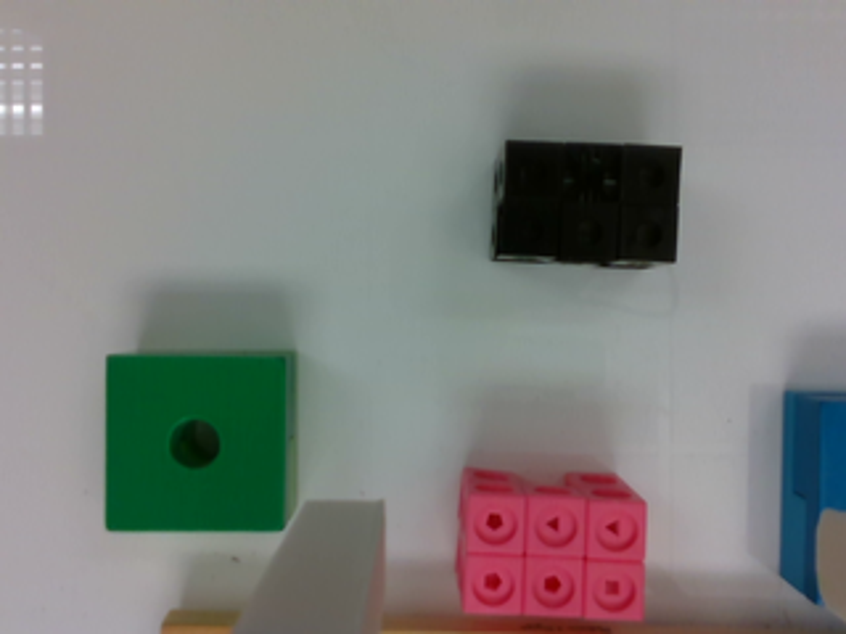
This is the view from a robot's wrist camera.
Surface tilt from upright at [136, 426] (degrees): 88
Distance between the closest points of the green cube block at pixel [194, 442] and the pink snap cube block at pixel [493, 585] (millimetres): 57
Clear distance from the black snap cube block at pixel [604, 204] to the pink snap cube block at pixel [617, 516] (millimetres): 71
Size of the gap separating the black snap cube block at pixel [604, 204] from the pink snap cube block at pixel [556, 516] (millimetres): 71
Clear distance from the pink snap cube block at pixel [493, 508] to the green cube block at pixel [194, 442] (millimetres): 55
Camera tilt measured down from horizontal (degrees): 89
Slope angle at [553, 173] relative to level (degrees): 5
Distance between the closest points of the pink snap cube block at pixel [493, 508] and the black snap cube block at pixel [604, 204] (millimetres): 71
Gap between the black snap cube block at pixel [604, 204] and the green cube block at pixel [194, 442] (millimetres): 73
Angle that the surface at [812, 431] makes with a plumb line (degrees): 4
